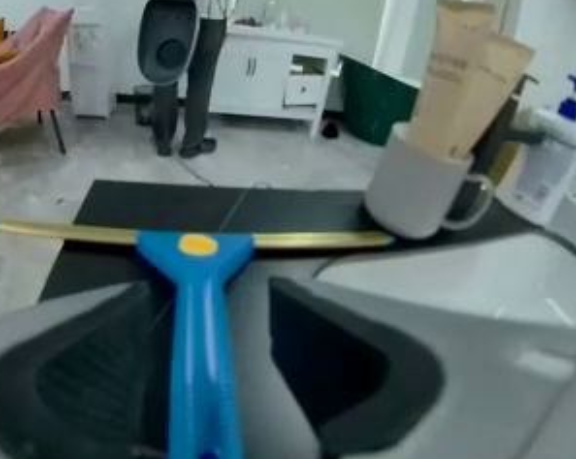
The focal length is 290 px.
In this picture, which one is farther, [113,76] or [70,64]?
[113,76]

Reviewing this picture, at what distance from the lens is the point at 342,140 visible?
8.250 feet

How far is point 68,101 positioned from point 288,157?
1.98 m

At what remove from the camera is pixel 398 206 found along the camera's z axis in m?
0.30

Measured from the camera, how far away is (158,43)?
1145mm

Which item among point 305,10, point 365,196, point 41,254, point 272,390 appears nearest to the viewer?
point 272,390

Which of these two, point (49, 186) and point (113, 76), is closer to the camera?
point (49, 186)

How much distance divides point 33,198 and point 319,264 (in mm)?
1524

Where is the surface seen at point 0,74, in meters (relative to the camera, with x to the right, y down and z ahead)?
(-1.399, -0.692, 0.852)

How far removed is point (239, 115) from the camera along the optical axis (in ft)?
7.95

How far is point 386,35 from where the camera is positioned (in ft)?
8.48

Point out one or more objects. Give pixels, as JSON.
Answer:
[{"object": "squeegee", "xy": [202, 367]}]

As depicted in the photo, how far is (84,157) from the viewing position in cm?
145.3

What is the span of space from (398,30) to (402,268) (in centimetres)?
310.2

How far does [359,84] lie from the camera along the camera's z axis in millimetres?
2242

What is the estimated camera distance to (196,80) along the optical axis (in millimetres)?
1438

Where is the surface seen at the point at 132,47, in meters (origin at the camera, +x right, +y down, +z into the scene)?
(-1.239, -1.478, 1.855)

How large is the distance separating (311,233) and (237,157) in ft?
5.66
